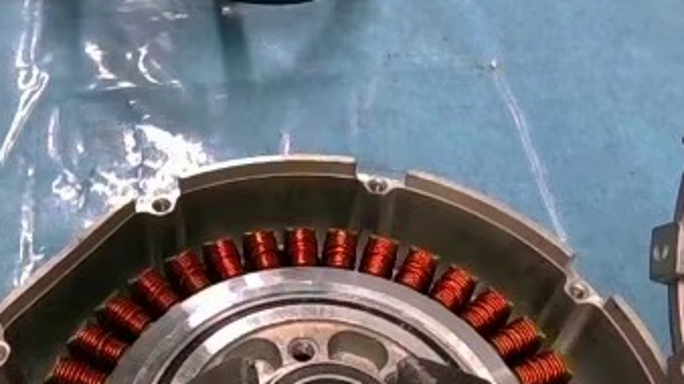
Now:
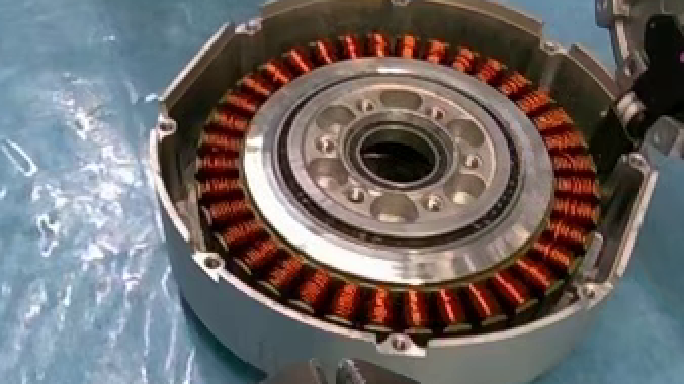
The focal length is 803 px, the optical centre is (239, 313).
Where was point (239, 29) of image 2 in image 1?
[143, 206]
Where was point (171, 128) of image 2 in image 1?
[1, 356]
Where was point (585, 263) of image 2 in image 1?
out of view
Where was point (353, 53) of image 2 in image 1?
[301, 256]
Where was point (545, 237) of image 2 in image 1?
out of view
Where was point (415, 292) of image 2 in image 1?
out of view
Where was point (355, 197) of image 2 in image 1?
out of view
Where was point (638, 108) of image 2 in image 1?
out of view
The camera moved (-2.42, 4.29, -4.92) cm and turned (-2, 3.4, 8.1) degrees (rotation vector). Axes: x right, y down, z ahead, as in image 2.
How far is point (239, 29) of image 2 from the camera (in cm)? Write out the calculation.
Match in image 1: (143, 206)
Lens distortion: small
With the camera's turn undone = (143, 206) rotated by (2, -3.4, -8.1) degrees = (77, 194)
Disparity in y = 194 - 29 = 165 px
Pixels from centre = 194 - 313 = -119 px
Depth = (focal length × move down - pixels from centre × move ahead) / disparity = (803 × 4.29 - (-119) × (-4.92)) / 165 = (3444.87 - 585.48) / 165 = 2859.39 / 165 = 17.3 cm
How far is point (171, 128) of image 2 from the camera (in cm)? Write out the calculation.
Match in image 1: (1, 356)
Lens distortion: small
With the camera's turn undone = (1, 356) rotated by (2, -3.4, -8.1) degrees = (-44, 366)
Disparity in y = 366 - 128 = 238 px
Pixels from centre = 366 - 313 = 53 px
Depth = (focal length × move down - pixels from centre × move ahead) / disparity = (803 × 4.29 - 53 × (-4.92)) / 238 = (3444.87 - (-260.76)) / 238 = 3705.63 / 238 = 15.6 cm
